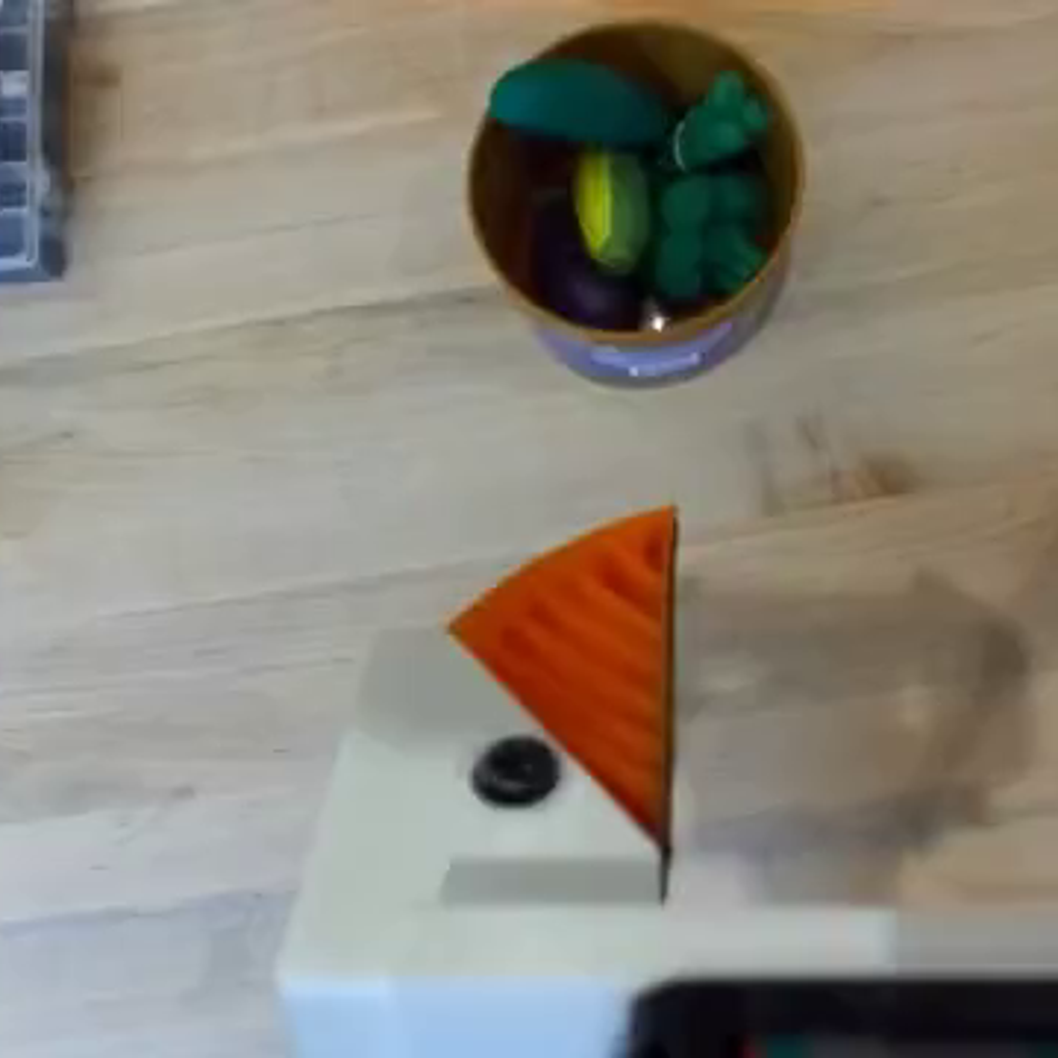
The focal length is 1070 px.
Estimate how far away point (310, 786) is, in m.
0.42
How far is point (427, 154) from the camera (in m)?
0.48
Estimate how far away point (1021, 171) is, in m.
0.45
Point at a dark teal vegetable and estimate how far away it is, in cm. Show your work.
Pixel: (577, 101)
Edge pixels: (574, 142), (587, 61)
Apparent span = √((587 - 574)² + (142 - 61)²) = 82 px
Actual span ≈ 3.0 cm
Distance = focal length × actual span / apparent span = 1070 × 3.0 / 82 = 39.1 cm
